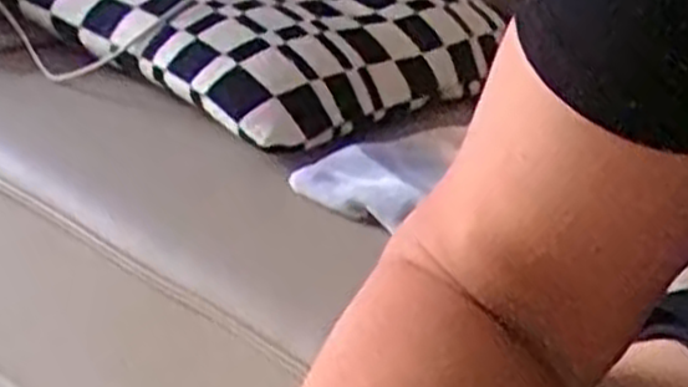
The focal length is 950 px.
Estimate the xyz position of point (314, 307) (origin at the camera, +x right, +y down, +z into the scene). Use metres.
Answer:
(-0.020, 0.076, 0.638)

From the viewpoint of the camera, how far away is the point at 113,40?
82.1 centimetres

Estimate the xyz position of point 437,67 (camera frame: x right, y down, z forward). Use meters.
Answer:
(0.087, -0.118, 0.893)

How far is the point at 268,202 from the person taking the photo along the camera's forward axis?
70.7cm

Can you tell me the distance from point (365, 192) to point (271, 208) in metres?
0.071

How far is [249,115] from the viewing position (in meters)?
0.735

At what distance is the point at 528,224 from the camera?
0.303 meters

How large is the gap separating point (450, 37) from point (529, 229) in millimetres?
644

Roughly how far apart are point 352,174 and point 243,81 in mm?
130

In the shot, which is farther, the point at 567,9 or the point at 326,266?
the point at 326,266

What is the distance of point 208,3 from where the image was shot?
32.56 inches

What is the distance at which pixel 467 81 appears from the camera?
0.918m

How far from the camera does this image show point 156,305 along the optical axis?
26.19 inches

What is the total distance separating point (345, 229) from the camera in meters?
0.681

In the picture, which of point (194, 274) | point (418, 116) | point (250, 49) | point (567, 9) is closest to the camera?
point (567, 9)

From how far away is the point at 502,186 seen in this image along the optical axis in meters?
0.300

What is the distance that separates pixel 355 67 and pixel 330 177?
0.151 metres

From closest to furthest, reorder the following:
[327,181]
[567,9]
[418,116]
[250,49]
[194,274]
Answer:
[567,9], [194,274], [327,181], [250,49], [418,116]

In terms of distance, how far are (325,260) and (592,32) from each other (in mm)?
392

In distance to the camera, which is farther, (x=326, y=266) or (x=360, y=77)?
(x=360, y=77)

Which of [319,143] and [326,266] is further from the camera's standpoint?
[319,143]

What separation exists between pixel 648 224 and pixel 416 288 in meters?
0.078

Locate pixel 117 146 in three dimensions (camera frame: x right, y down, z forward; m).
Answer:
(-0.190, -0.040, 0.793)
